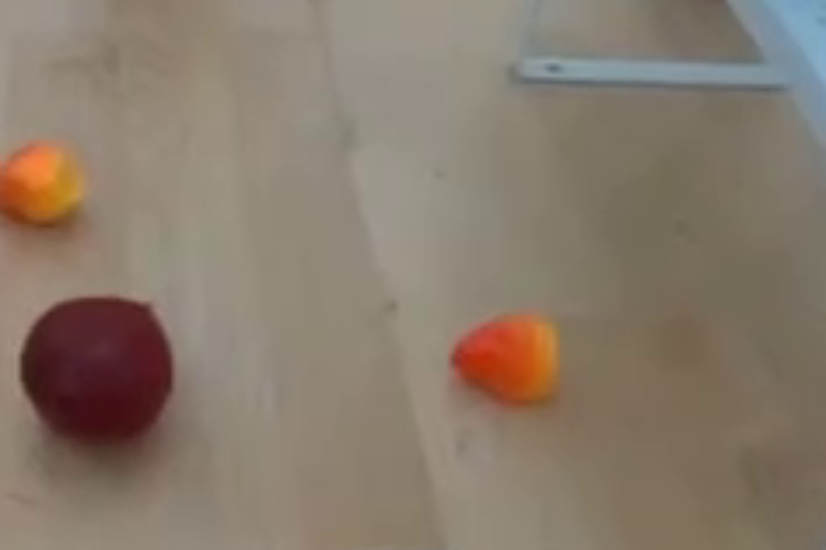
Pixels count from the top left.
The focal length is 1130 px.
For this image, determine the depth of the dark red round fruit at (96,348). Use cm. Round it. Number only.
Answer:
34
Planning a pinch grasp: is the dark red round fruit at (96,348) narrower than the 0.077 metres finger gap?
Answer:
Yes.
